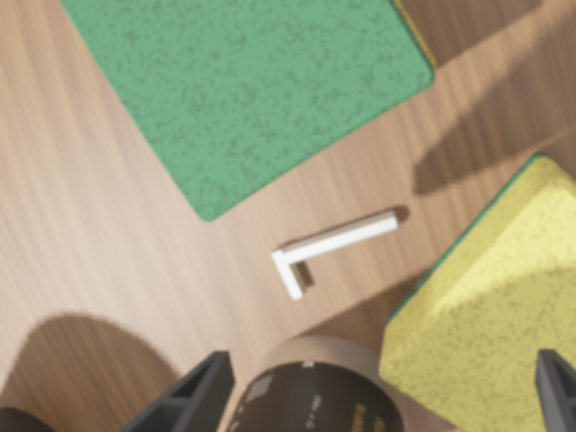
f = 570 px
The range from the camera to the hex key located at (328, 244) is 0.17 metres.
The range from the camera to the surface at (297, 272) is 0.18 metres.
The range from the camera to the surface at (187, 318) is 0.20 metres.
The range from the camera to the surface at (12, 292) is 0.21 metres.
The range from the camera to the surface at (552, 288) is 0.13 metres.
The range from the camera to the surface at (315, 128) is 0.12 metres.
